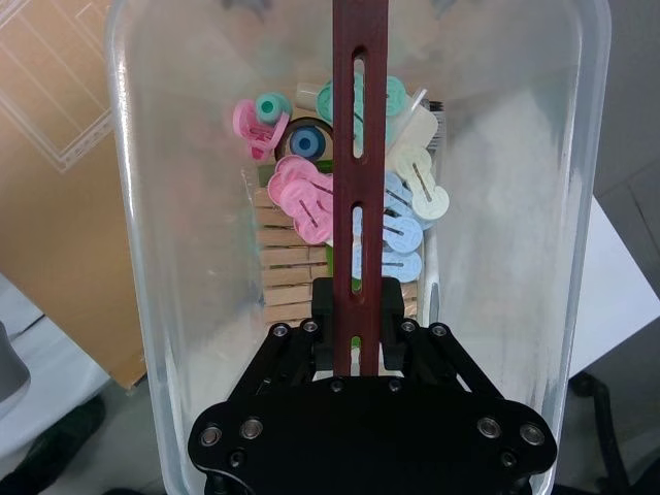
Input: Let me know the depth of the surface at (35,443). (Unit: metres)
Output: The camera is 0.949 m from the surface at (35,443).
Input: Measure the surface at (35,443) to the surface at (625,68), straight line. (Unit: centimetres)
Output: roughly 163.9 cm
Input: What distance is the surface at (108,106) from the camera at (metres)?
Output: Roughly 0.408 m.
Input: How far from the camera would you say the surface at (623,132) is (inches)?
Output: Somewhere near 38.2 in.
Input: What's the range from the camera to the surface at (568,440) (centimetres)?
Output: 115.8 cm, roughly.
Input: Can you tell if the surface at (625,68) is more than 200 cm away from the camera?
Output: No.
